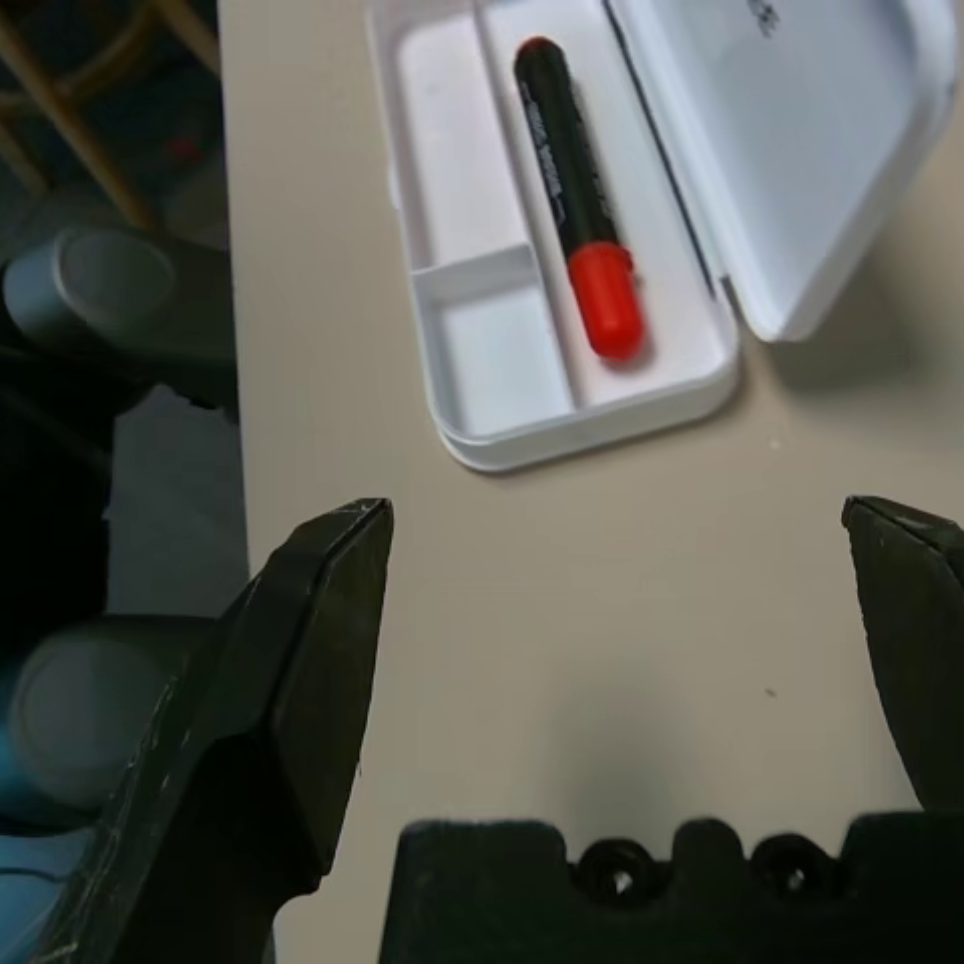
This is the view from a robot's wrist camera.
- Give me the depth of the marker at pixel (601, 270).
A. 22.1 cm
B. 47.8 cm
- A
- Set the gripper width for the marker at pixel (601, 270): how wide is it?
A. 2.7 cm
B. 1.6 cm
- B
